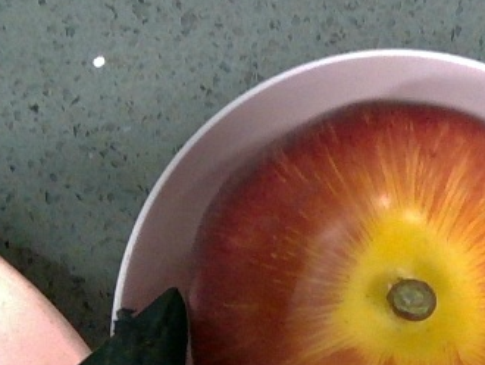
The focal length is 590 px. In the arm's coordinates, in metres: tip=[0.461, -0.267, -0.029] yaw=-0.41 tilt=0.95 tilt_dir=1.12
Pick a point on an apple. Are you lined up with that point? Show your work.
Apple: at (399, 312)
Going straight down, the gripper lands at: (390, 309)
Gap right in the picture ≈ -0.001 m
Gap up in the picture ≈ -0.005 m
Picture right, in the arm's axes = (cos(yaw), sin(yaw)) = (cos(-0.41), sin(-0.41)) = (0.917, -0.399)
Picture up, in the arm's axes = (-sin(yaw), cos(yaw)) = (0.399, 0.917)
Move = gap right · picture right + gap up · picture up = -0.001 · (0.917, -0.399) + (-0.005) · (0.399, 0.917) = (-0.003, -0.004) m
Target = tip + move = (0.461, -0.267) + (-0.003, -0.004) = (0.458, -0.271) m
Distance to move = √((-0.003)² + (-0.004)²) = 0.005 m
Lined up (within 0.02 m)? 0.005 < 0.02, so yes
